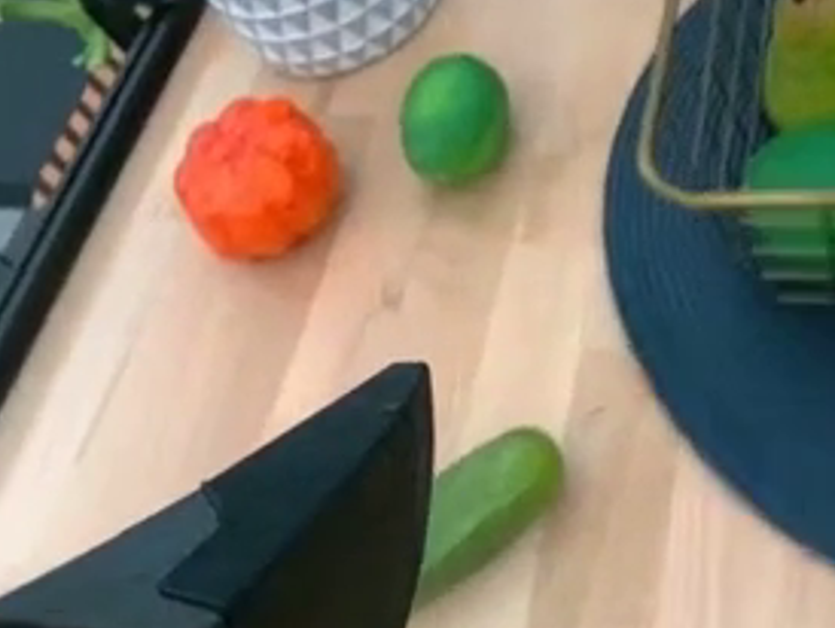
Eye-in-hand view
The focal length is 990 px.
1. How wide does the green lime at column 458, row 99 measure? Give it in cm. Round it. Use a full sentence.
In reality, the green lime at column 458, row 99 is 5 cm wide.
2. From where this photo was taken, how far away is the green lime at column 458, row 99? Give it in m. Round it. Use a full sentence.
Along the camera's viewing axis, the green lime at column 458, row 99 is 0.45 m out.
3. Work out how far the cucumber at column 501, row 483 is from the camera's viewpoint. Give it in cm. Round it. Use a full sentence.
Along the camera's viewing axis, the cucumber at column 501, row 483 is 36 cm out.
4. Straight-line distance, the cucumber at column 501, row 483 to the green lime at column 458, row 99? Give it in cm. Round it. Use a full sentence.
The real-world distance between the cucumber at column 501, row 483 and the green lime at column 458, row 99 is approximately 18 cm.
